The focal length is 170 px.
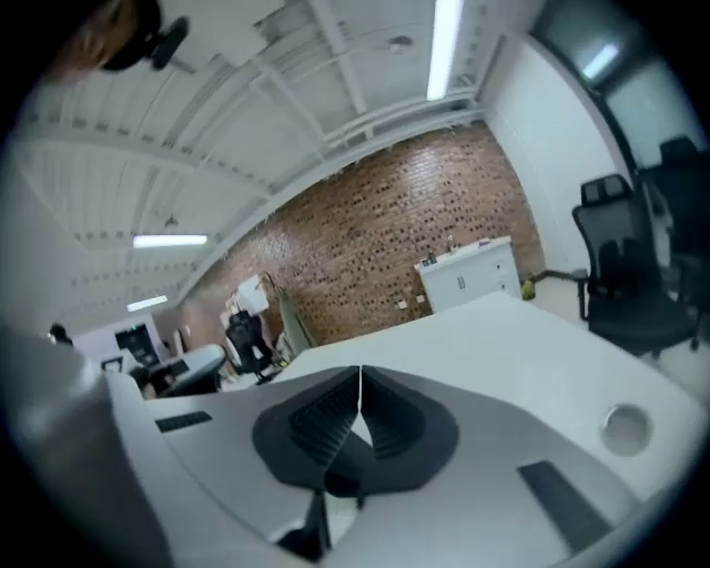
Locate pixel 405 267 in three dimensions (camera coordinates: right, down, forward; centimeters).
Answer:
(58.1, -21.3, 203.6)

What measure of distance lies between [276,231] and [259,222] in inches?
16.43

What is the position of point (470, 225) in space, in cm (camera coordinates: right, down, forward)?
(135.4, -71.7, 174.7)

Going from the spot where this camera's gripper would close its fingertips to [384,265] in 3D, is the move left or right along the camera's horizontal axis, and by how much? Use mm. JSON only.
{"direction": "right", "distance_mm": 332}

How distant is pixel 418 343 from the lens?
393 mm

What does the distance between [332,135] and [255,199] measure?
1.689 m

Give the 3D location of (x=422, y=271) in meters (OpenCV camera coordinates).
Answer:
(0.614, -0.134, 1.566)

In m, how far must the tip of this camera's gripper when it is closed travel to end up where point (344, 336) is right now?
2.421

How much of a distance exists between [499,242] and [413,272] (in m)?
1.014

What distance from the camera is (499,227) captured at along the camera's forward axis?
64.86 inches

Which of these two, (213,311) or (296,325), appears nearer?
(296,325)

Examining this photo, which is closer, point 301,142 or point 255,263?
point 301,142

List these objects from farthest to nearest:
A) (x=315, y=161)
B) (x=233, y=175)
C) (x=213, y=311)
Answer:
(x=213, y=311) → (x=315, y=161) → (x=233, y=175)

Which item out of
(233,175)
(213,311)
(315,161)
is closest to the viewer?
(233,175)

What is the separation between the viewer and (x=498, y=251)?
132.5 centimetres

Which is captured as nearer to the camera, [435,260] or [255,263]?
[435,260]

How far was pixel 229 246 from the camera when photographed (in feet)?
8.833

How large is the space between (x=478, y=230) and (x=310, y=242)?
2.217m

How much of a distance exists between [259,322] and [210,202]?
1964 mm

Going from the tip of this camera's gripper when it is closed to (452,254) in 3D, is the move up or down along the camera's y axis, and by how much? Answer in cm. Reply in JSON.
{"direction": "up", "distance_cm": 40.2}

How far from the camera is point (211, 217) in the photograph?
2213 millimetres

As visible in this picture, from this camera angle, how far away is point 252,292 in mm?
2162

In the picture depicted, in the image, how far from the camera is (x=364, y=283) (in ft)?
7.221

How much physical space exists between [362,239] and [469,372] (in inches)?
79.62

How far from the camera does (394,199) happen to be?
75.87 inches

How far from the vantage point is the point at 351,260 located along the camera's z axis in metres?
2.193

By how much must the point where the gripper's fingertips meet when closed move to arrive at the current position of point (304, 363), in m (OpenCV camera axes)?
(-0.189, 0.231, 0.455)
